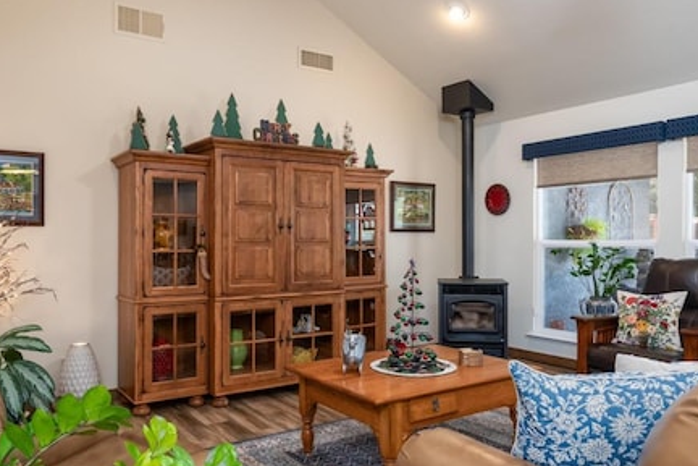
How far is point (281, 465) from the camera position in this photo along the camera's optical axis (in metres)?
3.01

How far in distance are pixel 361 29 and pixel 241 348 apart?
3026 millimetres

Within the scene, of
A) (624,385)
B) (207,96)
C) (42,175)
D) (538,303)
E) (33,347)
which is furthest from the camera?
(538,303)

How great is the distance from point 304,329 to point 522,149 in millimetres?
2680

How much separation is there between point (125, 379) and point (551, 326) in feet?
12.2

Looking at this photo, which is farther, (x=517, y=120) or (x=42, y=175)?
(x=517, y=120)

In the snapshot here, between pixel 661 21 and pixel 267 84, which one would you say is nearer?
pixel 661 21

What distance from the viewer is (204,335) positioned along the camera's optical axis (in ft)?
13.4

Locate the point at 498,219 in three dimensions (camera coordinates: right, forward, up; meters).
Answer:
(1.45, 5.87, 0.13)

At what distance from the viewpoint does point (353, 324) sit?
4883 mm

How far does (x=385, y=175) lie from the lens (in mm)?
5098

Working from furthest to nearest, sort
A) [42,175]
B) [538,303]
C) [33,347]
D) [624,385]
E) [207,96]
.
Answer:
[538,303], [207,96], [42,175], [33,347], [624,385]

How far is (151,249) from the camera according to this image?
3877 mm

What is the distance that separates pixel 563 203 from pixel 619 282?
0.91 meters

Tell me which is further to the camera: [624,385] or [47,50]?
[47,50]

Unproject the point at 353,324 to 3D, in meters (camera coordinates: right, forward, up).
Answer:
(0.03, 4.88, -0.75)

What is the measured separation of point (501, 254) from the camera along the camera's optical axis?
5.85 metres

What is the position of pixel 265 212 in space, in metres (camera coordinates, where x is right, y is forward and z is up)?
(-0.60, 4.24, 0.14)

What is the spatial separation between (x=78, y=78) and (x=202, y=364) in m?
2.16

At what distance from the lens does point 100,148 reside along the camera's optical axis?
13.5 feet

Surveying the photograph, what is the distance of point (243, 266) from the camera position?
4.15 m

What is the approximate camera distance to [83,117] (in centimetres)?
406

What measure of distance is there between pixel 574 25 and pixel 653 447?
396 cm
